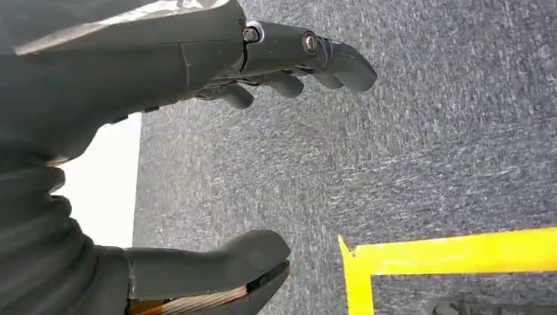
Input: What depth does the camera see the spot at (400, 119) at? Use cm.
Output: Looks like 67.9 cm.
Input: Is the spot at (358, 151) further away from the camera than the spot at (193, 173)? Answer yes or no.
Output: no
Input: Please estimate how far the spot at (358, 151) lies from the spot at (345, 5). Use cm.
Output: They're about 39.3 cm apart.
